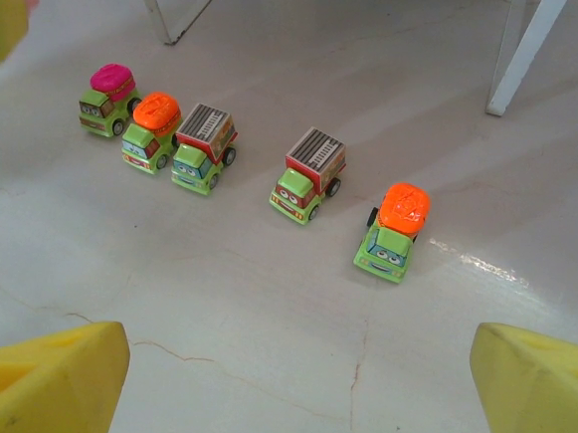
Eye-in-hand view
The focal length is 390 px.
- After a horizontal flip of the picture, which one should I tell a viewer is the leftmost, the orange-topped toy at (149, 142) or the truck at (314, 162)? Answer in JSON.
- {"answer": "the truck"}
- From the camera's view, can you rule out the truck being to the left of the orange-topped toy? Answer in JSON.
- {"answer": "yes"}
